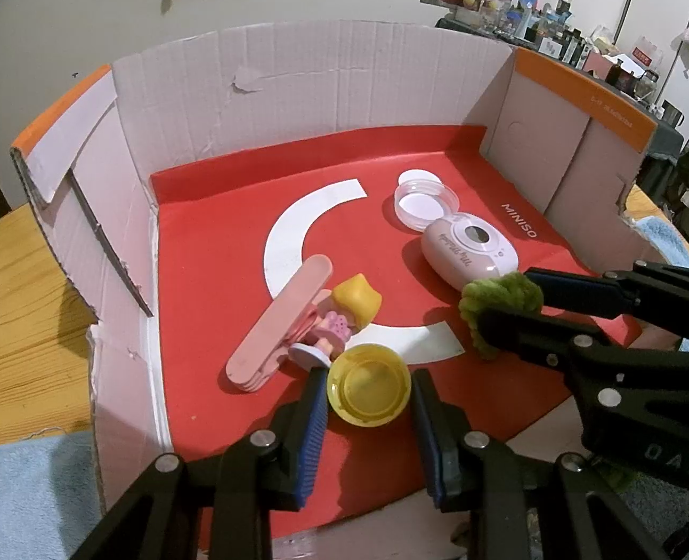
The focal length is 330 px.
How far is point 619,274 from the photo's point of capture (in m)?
0.112

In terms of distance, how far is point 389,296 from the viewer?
0.161 meters

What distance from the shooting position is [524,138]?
21.1 centimetres

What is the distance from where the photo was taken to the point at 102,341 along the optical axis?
9.3cm

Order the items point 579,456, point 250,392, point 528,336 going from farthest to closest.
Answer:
point 250,392, point 528,336, point 579,456

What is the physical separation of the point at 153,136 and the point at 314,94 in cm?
10.2

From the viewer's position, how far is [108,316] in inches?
4.10

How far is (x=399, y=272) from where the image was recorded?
0.171 meters

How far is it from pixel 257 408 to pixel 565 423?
4.99 inches

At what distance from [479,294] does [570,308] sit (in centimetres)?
5.0

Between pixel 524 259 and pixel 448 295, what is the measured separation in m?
0.063

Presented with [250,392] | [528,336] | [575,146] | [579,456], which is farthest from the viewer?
[575,146]

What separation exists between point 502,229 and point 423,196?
58 mm

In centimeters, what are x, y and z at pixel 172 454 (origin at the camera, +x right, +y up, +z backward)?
(-4.6, -4.4, -6.7)

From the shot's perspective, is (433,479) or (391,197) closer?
(433,479)

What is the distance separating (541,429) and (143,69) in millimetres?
262

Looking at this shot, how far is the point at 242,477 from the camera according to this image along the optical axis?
63mm

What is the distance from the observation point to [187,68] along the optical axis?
0.138 m

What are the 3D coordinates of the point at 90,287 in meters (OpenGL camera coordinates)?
(-0.094, -0.001, -0.094)

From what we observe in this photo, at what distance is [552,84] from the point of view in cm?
16.5

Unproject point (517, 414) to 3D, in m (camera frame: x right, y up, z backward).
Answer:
(0.075, -0.059, -0.119)

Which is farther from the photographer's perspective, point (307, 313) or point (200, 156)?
point (200, 156)

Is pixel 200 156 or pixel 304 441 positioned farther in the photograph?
pixel 200 156
